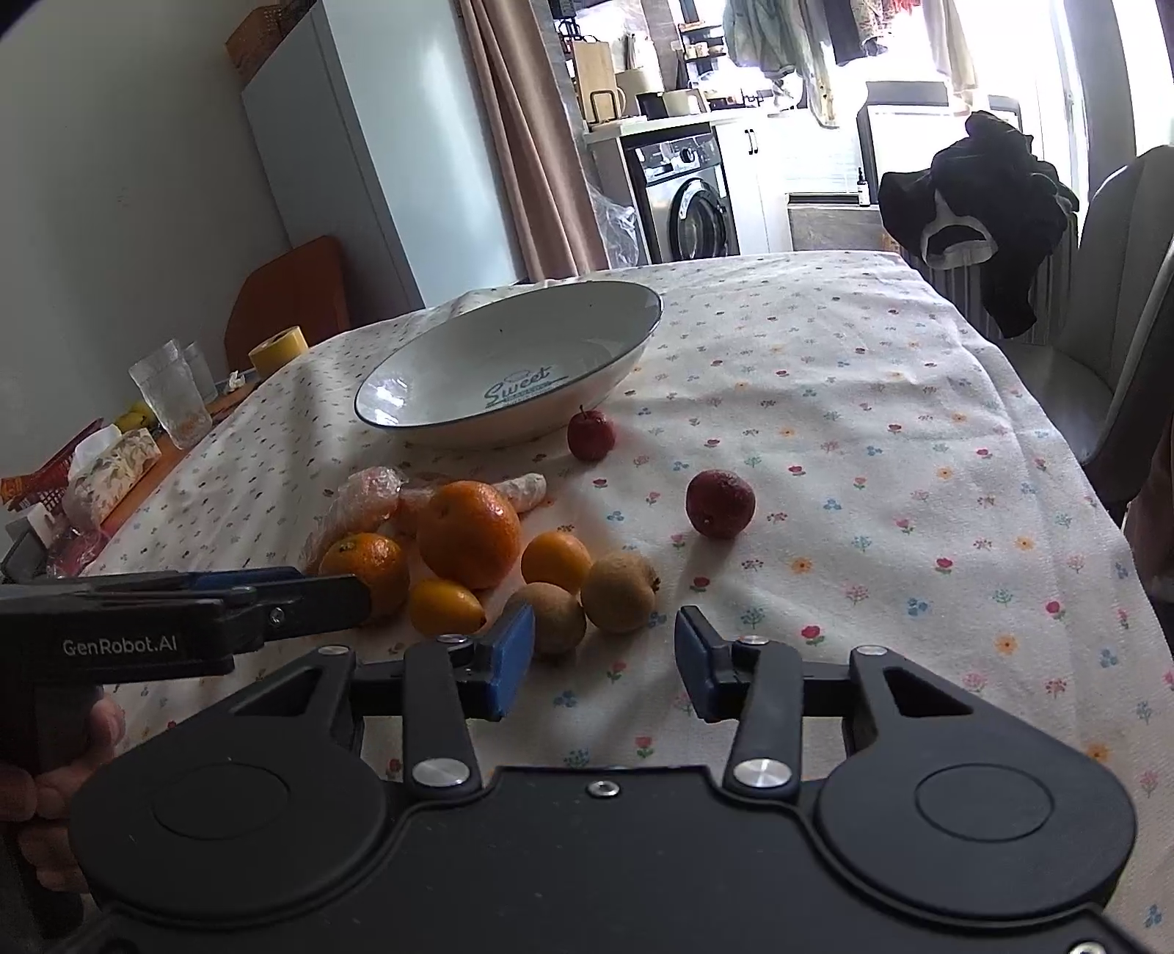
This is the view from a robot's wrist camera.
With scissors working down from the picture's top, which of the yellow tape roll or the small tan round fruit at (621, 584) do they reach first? the yellow tape roll
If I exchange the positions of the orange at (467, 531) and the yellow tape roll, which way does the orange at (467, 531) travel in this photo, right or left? left
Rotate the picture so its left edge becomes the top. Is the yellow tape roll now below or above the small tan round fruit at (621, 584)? above
